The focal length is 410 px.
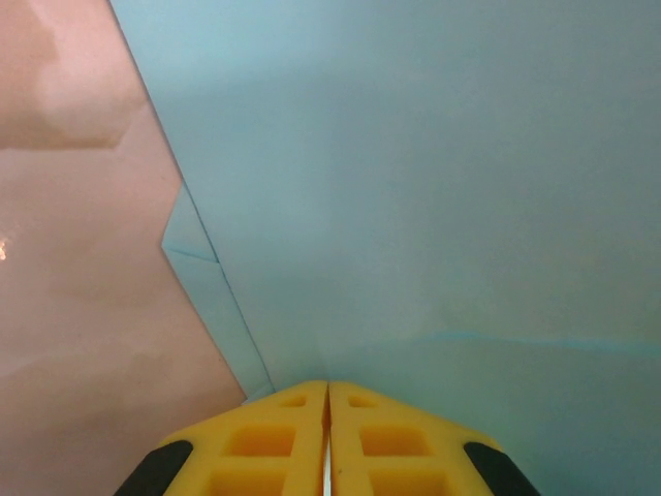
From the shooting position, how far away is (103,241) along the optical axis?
0.233ft

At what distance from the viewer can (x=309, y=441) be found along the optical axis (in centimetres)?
6.4

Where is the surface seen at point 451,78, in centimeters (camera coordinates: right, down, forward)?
(2.4, -3.2, 7.5)

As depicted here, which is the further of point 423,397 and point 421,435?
point 423,397

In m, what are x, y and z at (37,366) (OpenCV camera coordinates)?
(-0.049, 0.020, 0.069)

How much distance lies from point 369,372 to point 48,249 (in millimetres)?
68

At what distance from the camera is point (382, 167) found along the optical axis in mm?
82

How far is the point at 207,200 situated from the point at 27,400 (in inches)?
1.81

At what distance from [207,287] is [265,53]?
0.046 m

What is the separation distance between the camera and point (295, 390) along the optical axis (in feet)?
0.274

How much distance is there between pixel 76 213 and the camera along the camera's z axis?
2.70 inches

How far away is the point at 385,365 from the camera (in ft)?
0.300

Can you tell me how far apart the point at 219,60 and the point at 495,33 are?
5.0cm

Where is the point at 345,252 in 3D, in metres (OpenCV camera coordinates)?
(0.005, 0.000, 0.086)

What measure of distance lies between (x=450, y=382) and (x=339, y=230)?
1.64 inches

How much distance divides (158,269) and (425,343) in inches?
2.26

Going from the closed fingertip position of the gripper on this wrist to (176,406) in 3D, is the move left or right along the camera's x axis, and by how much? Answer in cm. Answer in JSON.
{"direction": "left", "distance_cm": 3.0}

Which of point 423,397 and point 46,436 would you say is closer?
point 46,436

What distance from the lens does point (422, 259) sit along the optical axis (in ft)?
0.281

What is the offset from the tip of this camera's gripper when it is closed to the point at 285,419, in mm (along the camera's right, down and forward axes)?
(-8, -5, -22)

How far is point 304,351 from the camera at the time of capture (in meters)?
0.091

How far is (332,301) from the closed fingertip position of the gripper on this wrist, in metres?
0.024

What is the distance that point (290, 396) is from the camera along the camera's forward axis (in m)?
0.081
